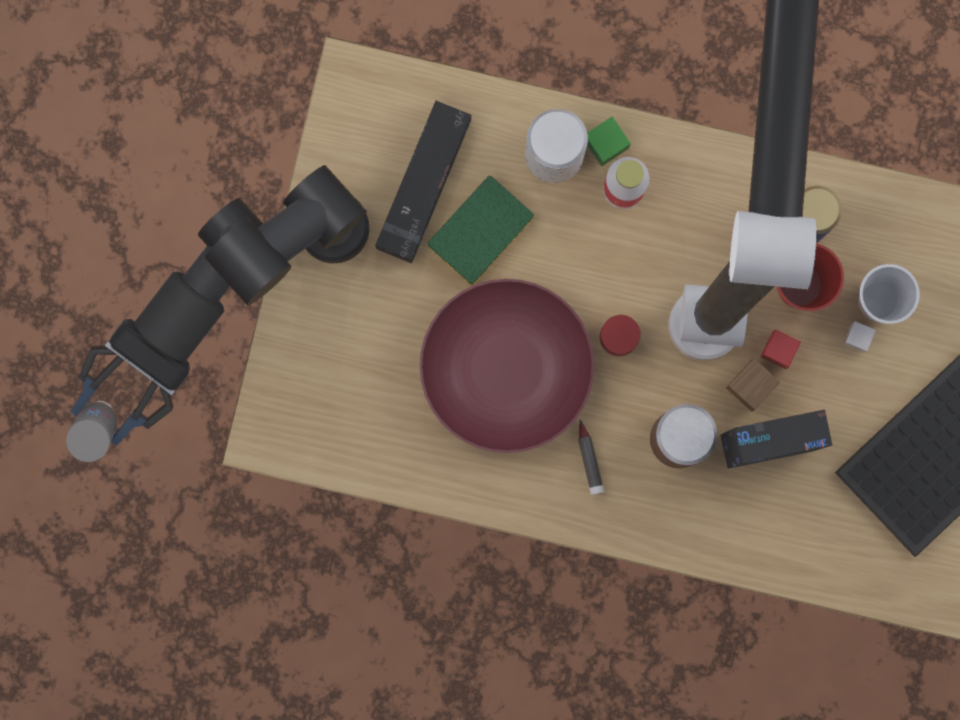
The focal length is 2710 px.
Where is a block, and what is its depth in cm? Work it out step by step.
Position in the image: (752, 385)
Opposite edges: (739, 400), (766, 370)
Span in pixels = √((766 - 739)² + (400 - 370)²) = 40 px
Actual span ≈ 4.6 cm
Distance = focal length · actual span / span in pixels = 2710 · 4.6 / 40 = 311.6 cm
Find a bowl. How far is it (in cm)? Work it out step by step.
Position in the image: (506, 365)
Opposite edges: (419, 366), (593, 366)
Span in pixels = 593 - 419 = 174 px
Actual span ≈ 19.4 cm
Distance = focal length · actual span / span in pixels = 2710 · 19.4 / 174 = 302.1 cm
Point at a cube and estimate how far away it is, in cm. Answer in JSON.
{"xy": [859, 337], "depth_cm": 303.2}
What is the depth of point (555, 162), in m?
2.949
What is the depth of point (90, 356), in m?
2.928
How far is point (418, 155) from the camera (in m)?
3.033
